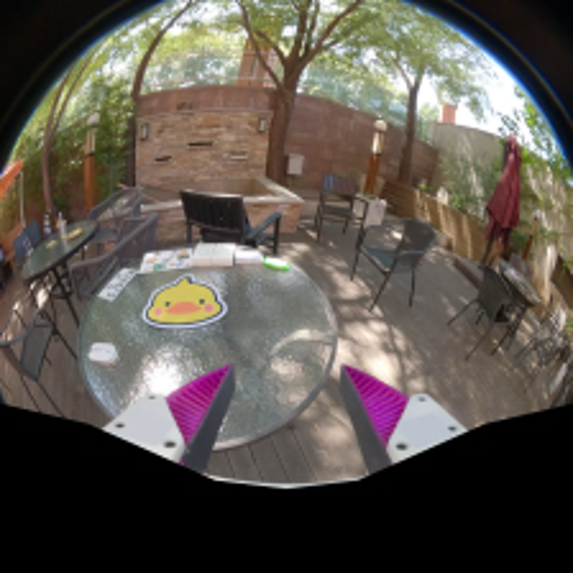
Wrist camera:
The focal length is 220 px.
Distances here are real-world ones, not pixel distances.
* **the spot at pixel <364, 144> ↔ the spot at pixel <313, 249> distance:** 3.84 meters
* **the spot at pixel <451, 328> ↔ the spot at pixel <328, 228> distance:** 2.26 meters
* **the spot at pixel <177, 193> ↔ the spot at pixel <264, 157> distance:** 1.79 meters
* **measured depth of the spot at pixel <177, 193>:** 3.45 meters
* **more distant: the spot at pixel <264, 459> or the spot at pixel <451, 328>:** the spot at pixel <451, 328>
